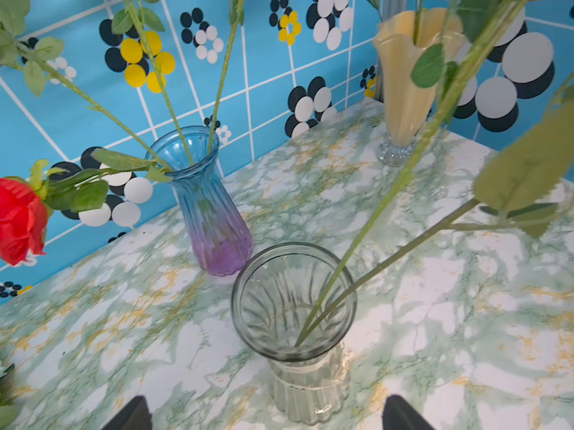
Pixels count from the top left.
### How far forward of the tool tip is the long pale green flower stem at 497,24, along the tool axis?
The long pale green flower stem at 497,24: 4.5 inches.

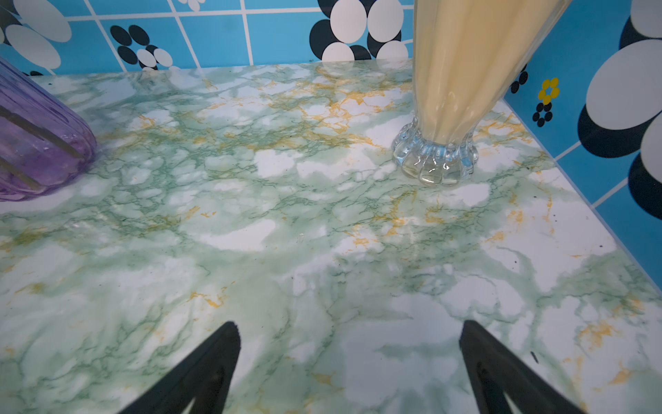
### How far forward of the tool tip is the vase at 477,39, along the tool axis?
The vase at 477,39: 4.5 inches.

